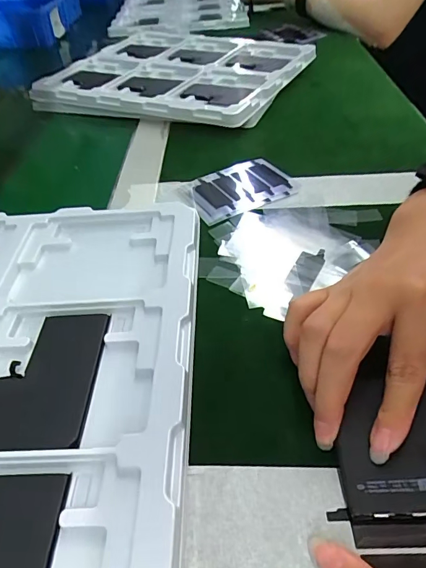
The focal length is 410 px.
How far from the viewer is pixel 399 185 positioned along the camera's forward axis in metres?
0.38

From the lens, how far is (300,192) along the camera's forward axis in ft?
1.24

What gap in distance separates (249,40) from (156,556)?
0.65 m

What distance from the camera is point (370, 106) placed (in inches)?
19.28

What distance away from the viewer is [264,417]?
23.5 centimetres

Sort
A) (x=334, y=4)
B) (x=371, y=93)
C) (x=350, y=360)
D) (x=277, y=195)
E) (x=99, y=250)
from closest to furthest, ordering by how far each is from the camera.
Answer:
(x=350, y=360)
(x=99, y=250)
(x=277, y=195)
(x=371, y=93)
(x=334, y=4)

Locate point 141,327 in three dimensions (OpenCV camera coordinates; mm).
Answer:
(-44, 27, 254)

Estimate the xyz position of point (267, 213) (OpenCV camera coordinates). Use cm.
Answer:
(4.7, -6.1, 36.1)

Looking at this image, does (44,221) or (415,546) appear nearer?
(415,546)

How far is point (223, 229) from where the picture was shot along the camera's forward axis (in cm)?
34.1

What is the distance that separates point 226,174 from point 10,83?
69.0 cm

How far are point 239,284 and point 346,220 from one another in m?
0.12

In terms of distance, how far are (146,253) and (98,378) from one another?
0.374 feet

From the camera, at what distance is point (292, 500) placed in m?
0.20

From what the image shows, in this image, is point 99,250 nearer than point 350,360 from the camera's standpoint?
No

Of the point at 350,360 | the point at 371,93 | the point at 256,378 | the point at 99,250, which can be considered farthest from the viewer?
the point at 371,93

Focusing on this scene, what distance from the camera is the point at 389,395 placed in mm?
205

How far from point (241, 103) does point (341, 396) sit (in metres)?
0.36

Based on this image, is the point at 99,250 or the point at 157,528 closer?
the point at 157,528

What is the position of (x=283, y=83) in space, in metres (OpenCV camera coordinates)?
(0.092, -0.263, 0.542)

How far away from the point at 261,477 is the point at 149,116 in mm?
431

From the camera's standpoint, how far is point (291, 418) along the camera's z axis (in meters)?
0.23

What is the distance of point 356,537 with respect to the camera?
0.600 ft
